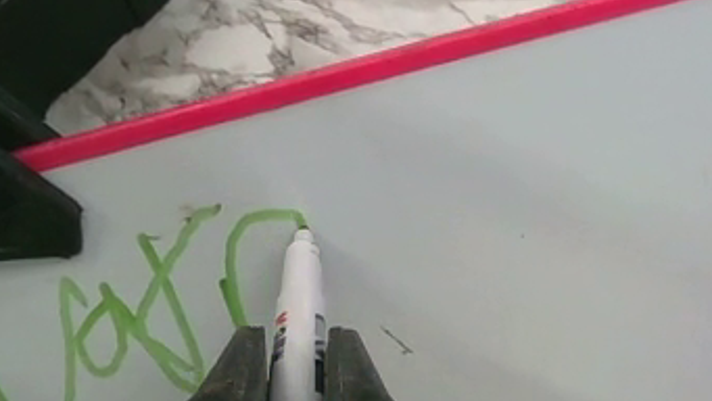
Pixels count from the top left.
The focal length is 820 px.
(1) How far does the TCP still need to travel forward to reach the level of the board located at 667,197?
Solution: around 53 millimetres
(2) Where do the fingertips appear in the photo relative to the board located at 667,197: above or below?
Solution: below
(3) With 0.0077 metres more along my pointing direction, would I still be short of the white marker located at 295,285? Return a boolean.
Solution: true
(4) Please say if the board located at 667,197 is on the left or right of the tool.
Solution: right
